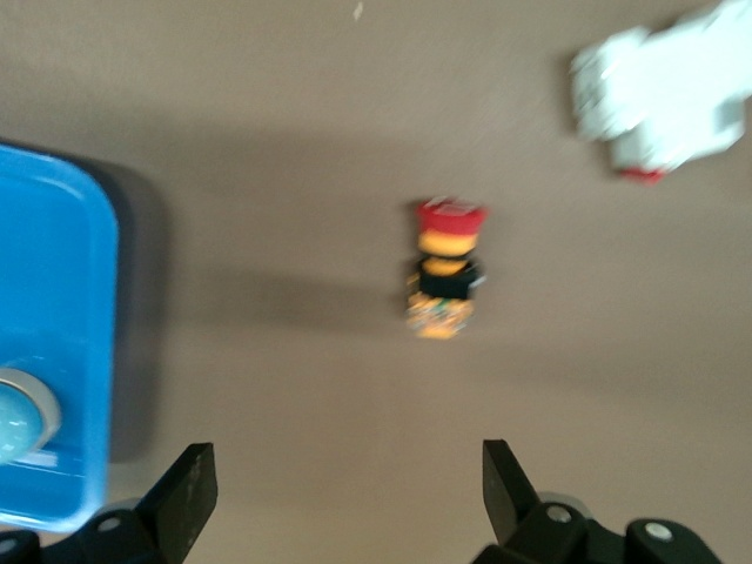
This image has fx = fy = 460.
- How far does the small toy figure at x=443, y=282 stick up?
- 3.1 cm
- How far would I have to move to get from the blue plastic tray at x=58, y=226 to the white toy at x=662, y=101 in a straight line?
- 35.0 cm
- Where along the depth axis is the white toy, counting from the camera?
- 22.3 cm
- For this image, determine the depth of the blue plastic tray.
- 28.1 cm
